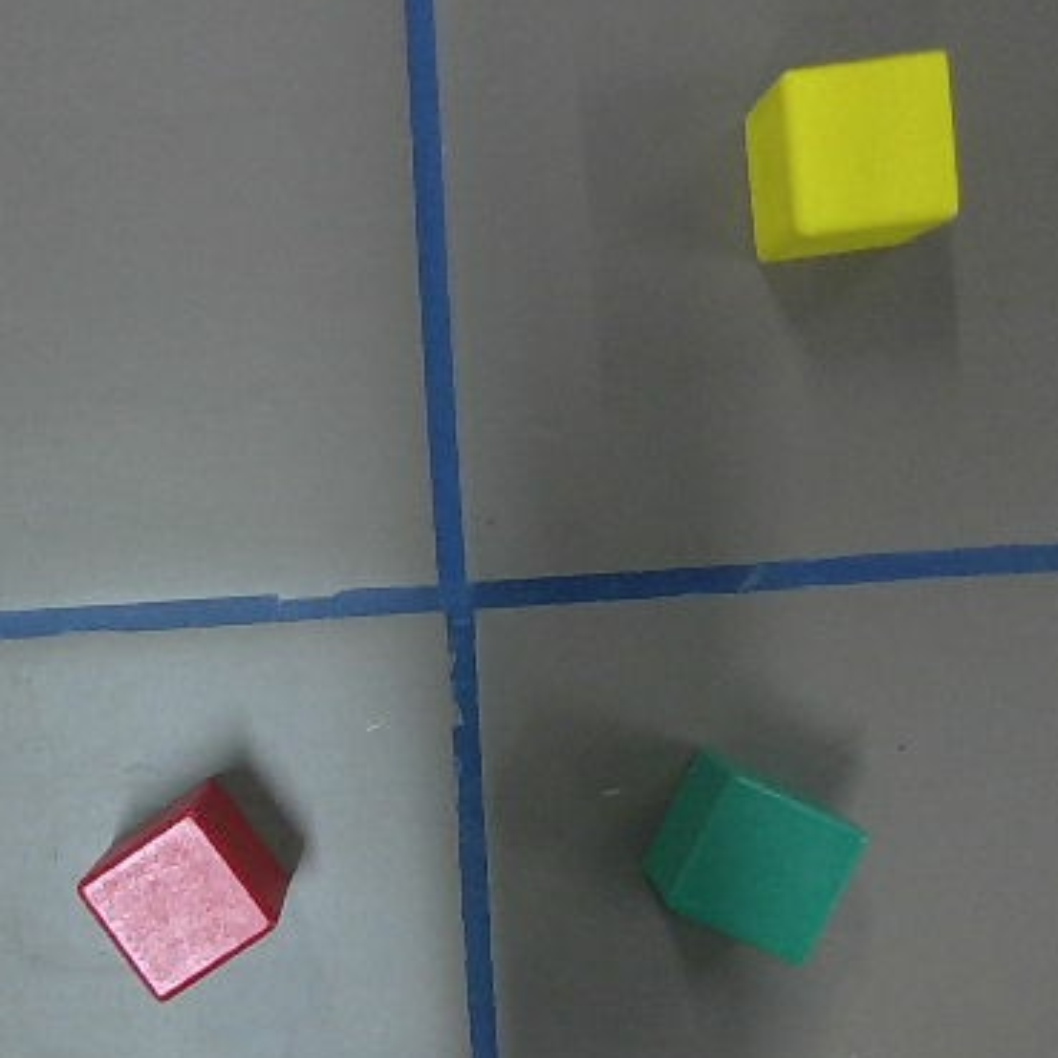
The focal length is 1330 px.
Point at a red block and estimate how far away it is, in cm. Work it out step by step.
Pixel: (182, 893)
Edges: (119, 943), (260, 840)
Span in the image = sqrt((260 - 119)**2 + (943 - 840)**2) = 175 px
Actual span ~ 6.1 cm
Distance = focal length * actual span / span in the image = 1330 * 6.1 / 175 = 46.4 cm
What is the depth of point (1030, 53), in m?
0.440
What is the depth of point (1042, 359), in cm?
45.2
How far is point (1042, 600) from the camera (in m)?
0.463
